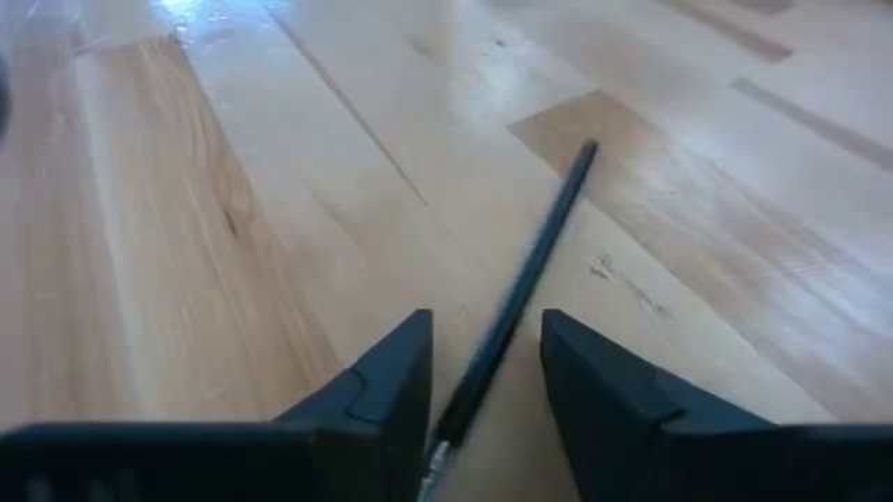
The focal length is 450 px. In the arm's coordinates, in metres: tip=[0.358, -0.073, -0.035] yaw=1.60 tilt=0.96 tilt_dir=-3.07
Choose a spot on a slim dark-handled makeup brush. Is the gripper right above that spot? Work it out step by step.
Slim dark-handled makeup brush: pixel (542, 258)
Where the gripper would land: (491, 342)
Error right in the image ≈ 0.015 m
Error up in the image ≈ 0.025 m
Image right, in the arm's axes = (cos(yaw), sin(yaw)) = (cos(1.60), sin(1.60)) = (-0.029, 1.000)
Image up, in the arm's axes = (-sin(yaw), cos(yaw)) = (-1.000, -0.029)
Move = error right · image right + error up · image up = 0.015 · (-0.029, 1.000) + 0.025 · (-1.000, -0.029) = (-0.025, 0.014) m
Target = tip + move = (0.358, -0.073) + (-0.025, 0.014) = (0.333, -0.059) m
Distance to move = √((-0.025)² + 0.014²) = 0.029 m
Lined up (within 0.02 m)? 0.029 ≥ 0.02, so no
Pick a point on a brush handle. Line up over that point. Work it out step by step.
Brush handle: pixel (468, 398)
Where the gripper would land: (491, 342)
Error right in the image ≈ -0.006 m
Error up in the image ≈ -0.015 m
Image right, in the arm's axes = (cos(yaw), sin(yaw)) = (cos(1.60), sin(1.60)) = (-0.029, 1.000)
Image up, in the arm's axes = (-sin(yaw), cos(yaw)) = (-1.000, -0.029)
Move = error right · image right + error up · image up = -0.006 · (-0.029, 1.000) + (-0.015) · (-1.000, -0.029) = (0.015, -0.006) m
Target = tip + move = (0.358, -0.073) + (0.015, -0.006) = (0.373, -0.079) m
Distance to move = √(0.015² + (-0.006)²) = 0.016 m
Lined up to begin with (within 0.02 m)? 0.016 < 0.02, so yes
